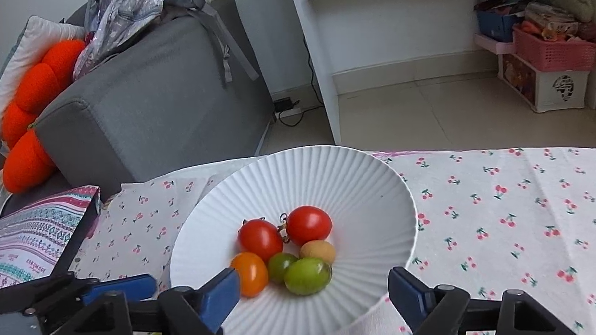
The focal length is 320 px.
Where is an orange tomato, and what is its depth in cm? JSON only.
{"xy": [250, 273], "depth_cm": 23.2}
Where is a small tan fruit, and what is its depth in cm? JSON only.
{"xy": [318, 250], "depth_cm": 24.6}
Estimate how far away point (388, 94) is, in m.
1.16
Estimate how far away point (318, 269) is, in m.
0.22
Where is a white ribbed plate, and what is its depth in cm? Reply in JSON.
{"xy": [359, 182], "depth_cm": 28.6}
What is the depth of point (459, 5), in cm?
96.5
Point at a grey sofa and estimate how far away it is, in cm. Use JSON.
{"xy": [146, 101], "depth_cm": 48.9}
